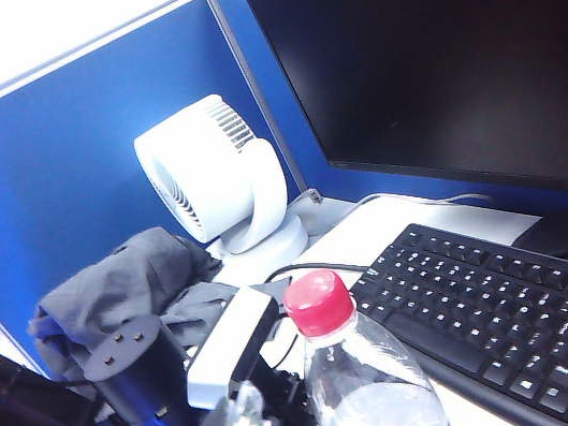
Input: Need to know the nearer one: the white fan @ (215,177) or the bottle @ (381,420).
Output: the bottle
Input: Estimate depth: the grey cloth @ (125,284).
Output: approximately 66.1 centimetres
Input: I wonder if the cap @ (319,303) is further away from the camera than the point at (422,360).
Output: no
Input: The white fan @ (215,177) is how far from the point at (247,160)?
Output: approximately 5.3 centimetres
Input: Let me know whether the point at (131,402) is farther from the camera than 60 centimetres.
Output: no
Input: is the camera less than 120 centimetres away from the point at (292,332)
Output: yes
